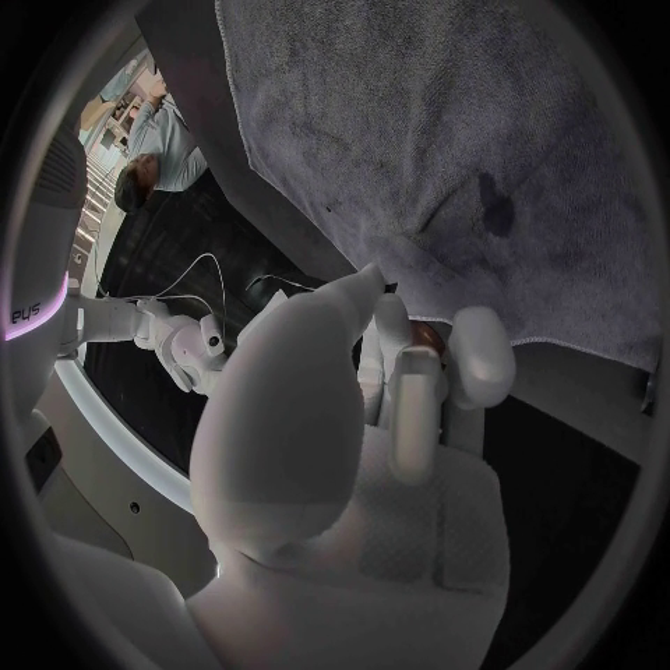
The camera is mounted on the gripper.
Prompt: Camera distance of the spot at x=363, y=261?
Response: 24.2 cm

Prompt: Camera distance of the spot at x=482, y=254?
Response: 9.5 cm

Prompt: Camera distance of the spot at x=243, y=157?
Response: 20.8 cm

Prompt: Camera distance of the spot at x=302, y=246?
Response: 40.5 cm

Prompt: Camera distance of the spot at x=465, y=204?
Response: 8.0 cm

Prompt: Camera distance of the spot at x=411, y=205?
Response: 11.2 cm

